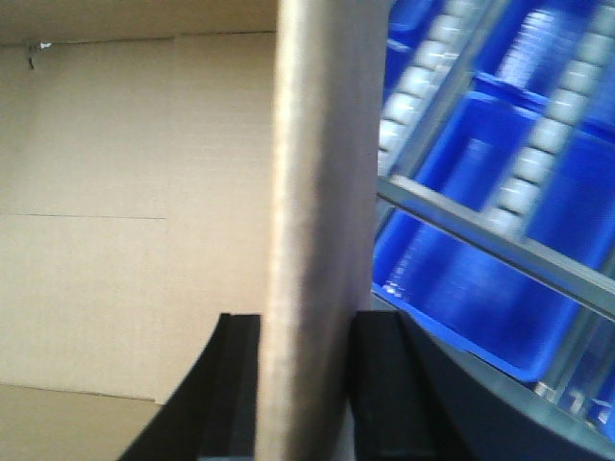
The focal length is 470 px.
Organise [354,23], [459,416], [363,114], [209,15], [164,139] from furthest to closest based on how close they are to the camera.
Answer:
[164,139] → [209,15] → [363,114] → [354,23] → [459,416]

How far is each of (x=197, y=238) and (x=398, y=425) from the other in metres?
0.275

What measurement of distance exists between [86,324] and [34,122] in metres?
0.161

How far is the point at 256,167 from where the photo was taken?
1.079 ft

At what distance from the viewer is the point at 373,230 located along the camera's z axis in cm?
17.9

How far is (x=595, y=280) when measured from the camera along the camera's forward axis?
0.472 m

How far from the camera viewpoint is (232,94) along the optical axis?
1.082ft

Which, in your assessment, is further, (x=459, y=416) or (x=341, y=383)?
(x=341, y=383)

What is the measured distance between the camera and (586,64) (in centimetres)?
51.2

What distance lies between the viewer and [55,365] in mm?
353

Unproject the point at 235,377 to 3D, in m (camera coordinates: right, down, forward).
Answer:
(-0.013, 0.031, 0.090)

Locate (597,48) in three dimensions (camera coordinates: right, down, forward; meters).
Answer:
(0.310, -0.177, 0.513)

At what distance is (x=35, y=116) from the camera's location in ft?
1.219

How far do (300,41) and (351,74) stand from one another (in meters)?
0.019

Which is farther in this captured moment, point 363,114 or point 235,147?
point 235,147

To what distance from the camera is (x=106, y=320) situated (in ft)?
1.143

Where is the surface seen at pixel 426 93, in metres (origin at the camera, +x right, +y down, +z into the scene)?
(0.131, -0.133, 0.526)

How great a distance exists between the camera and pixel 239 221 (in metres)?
0.330

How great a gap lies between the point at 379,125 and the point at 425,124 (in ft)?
1.254

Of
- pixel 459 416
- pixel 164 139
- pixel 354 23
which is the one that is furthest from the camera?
pixel 164 139

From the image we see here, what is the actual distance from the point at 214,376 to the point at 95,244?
297mm

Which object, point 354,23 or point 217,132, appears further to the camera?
point 217,132
